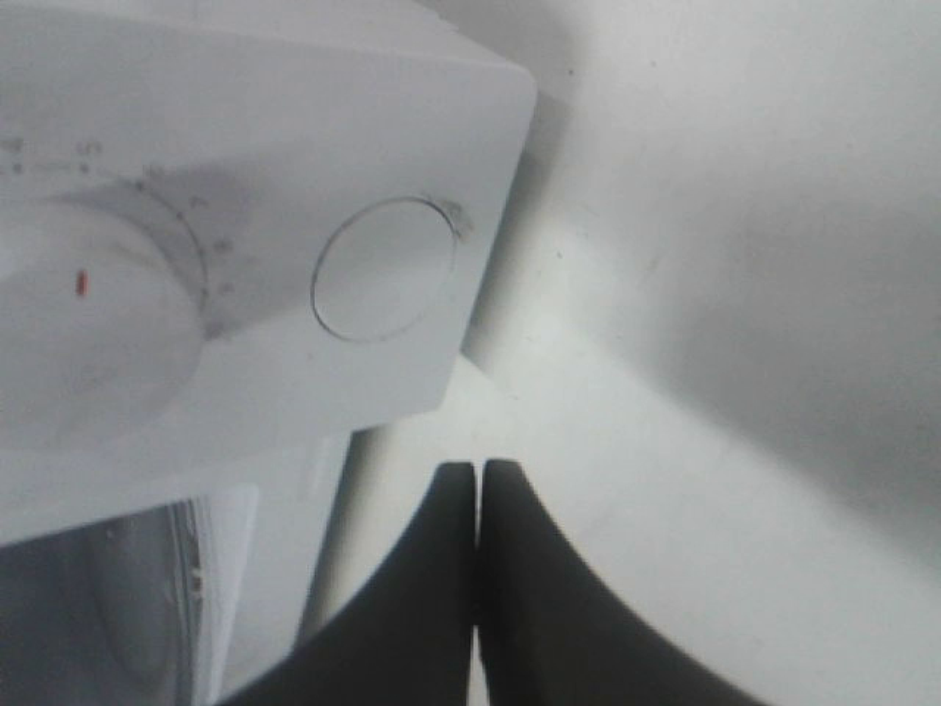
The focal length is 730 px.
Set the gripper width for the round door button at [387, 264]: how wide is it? roughly 3.4cm
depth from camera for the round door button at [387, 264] roughly 15.2cm
